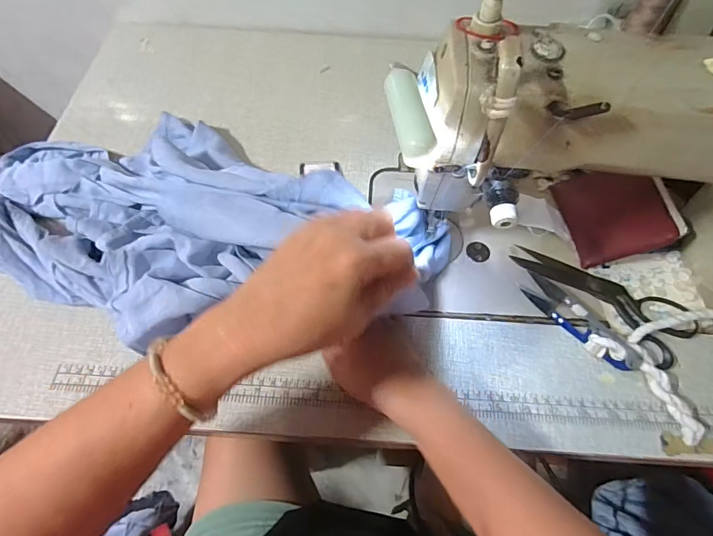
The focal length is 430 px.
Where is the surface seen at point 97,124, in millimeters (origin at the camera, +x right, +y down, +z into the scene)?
(-313, -173, 524)

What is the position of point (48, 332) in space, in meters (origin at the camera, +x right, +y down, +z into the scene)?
(-0.282, 0.060, 0.401)

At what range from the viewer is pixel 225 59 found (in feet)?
1.931

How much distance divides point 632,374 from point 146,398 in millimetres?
395

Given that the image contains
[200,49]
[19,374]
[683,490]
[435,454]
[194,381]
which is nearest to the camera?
[194,381]

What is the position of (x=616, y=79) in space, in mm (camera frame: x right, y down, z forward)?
(158, -114, 258)

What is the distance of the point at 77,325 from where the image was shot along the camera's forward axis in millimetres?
400

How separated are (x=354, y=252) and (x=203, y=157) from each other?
11.83 inches

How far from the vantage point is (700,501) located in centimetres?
49.3

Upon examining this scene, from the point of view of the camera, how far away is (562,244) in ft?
1.465

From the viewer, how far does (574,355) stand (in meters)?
0.393

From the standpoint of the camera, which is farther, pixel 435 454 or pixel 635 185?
pixel 635 185

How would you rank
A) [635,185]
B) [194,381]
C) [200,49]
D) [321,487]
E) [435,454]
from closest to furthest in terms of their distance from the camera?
[194,381], [435,454], [635,185], [200,49], [321,487]

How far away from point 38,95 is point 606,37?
85.9cm

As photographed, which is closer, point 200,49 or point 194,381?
point 194,381

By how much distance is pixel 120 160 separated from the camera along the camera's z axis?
482 mm

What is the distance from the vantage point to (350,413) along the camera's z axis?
1.210ft

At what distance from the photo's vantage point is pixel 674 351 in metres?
0.396

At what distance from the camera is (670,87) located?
0.254 m

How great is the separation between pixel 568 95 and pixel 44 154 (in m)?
0.523

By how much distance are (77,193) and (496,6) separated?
432mm

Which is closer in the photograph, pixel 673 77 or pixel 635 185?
pixel 673 77

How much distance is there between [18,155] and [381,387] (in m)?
0.478
